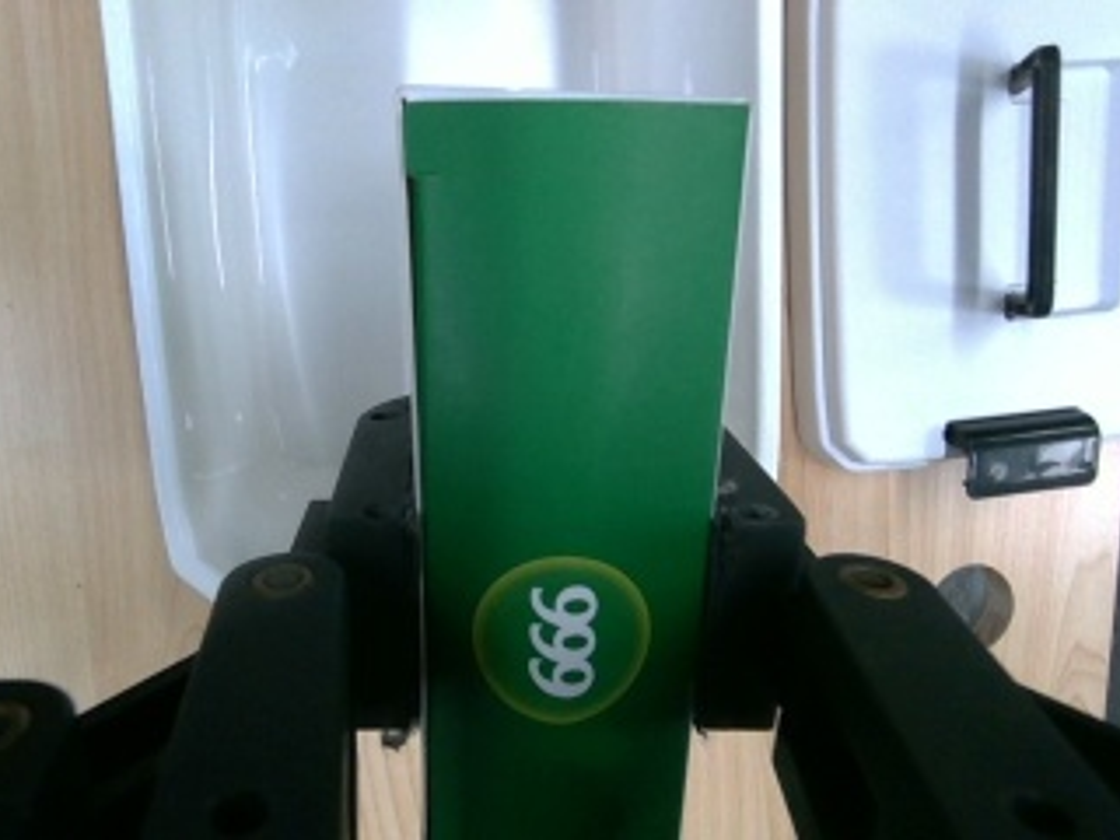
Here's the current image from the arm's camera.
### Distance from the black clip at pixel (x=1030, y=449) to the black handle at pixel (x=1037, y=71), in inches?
about 6.2 inches

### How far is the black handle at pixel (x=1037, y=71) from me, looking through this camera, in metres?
about 0.302 metres

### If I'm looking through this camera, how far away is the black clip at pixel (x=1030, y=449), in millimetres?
about 337 millimetres

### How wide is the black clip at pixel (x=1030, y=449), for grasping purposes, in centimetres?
about 3.6 centimetres

